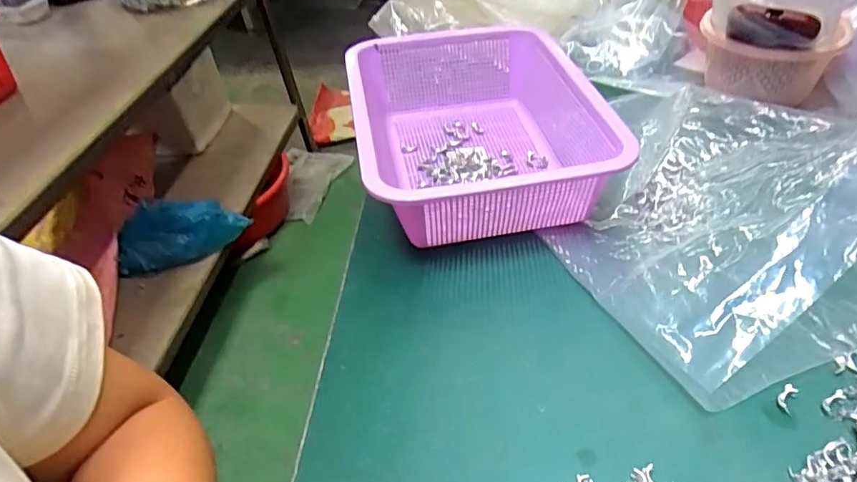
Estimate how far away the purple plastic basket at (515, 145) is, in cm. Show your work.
Endpoints: (355, 143), (639, 143)
Physical size ≈ 28.2 cm
Size in the image = 639 − 355 = 284 px
Focal length ≈ 530 px
Distance = focal length × physical size / size in the image = 530 × 28.2 / 284 = 52.6 cm
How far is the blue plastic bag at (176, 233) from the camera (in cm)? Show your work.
Endpoints: (118, 240), (251, 222)
Physical size ≈ 30.5 cm
Size in the image = √((251 − 118)² + (240 − 222)²) = 134 px
Distance = focal length × physical size / size in the image = 530 × 30.5 / 134 = 120.6 cm
